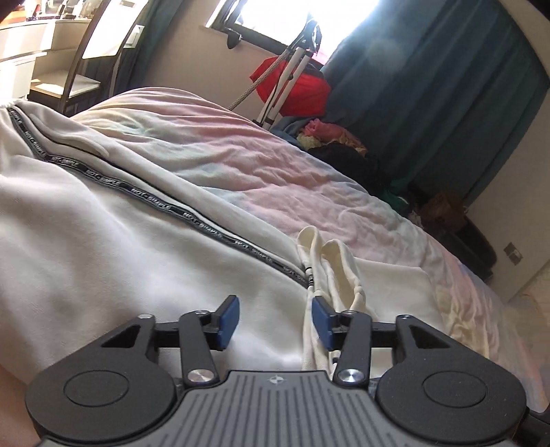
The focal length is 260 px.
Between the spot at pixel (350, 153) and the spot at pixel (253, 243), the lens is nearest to the spot at pixel (253, 243).
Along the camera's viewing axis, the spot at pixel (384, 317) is 28.2 centimetres out.
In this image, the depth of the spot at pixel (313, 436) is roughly 4.0 centimetres.
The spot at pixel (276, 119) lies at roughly 134.1 centimetres from the camera.
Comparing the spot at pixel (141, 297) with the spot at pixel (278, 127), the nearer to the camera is the spot at pixel (141, 297).
